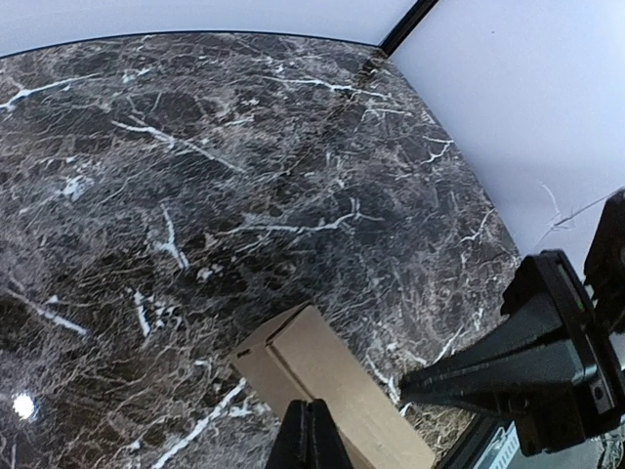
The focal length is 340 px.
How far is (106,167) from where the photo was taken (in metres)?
0.300

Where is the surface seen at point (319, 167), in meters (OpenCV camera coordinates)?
(0.021, -0.090, 0.437)

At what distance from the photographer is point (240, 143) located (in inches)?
15.50

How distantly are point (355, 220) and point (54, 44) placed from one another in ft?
1.641

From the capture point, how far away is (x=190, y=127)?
369 mm

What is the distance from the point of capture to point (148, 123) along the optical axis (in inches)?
13.57

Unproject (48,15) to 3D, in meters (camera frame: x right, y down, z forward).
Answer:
(-0.345, -0.297, 0.290)

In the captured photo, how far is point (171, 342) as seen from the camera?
265 mm

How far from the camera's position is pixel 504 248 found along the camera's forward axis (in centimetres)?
59.2

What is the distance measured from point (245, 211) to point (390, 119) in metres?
0.366

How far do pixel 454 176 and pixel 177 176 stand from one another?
1.677 ft

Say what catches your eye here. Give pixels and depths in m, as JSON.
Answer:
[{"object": "paper box", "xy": [332, 381], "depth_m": 0.218}]

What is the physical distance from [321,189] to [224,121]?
0.150 meters

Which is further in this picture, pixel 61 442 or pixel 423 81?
pixel 423 81

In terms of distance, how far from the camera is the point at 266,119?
0.430 m

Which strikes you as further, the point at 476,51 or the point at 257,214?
the point at 476,51

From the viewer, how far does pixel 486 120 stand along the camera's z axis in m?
0.667

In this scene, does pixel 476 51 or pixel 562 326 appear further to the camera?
pixel 476 51
